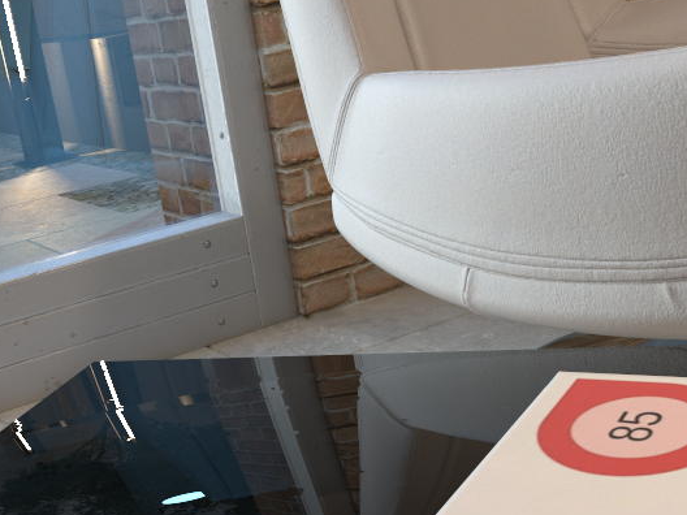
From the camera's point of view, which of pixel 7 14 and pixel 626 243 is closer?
pixel 626 243

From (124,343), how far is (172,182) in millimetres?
320

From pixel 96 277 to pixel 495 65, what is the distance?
784mm

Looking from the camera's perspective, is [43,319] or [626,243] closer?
[626,243]

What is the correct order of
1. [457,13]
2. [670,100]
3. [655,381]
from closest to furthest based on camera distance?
1. [655,381]
2. [670,100]
3. [457,13]

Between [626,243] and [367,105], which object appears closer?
[626,243]

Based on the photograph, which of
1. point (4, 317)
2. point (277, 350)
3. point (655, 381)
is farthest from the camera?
point (277, 350)

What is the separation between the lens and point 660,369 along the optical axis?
0.83 meters

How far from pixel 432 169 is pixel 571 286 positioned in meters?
0.24

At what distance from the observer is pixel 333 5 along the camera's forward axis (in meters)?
1.53

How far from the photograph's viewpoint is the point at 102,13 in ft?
6.68

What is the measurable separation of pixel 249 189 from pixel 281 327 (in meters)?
0.27

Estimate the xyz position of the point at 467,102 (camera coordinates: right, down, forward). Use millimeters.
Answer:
(131, -163, 1257)

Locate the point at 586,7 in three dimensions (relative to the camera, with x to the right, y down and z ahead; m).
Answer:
(0.38, -0.39, 1.91)

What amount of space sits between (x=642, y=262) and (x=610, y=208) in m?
0.06

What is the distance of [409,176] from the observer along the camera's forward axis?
1.37 meters

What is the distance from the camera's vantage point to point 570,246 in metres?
1.17

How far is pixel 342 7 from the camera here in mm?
1529

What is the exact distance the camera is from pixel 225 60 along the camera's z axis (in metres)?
2.11

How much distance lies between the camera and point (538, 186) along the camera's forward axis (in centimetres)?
119

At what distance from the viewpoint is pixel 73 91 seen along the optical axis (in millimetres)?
2024

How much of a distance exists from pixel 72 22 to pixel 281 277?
614 mm

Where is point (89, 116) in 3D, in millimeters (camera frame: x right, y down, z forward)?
(-457, -252, 2044)
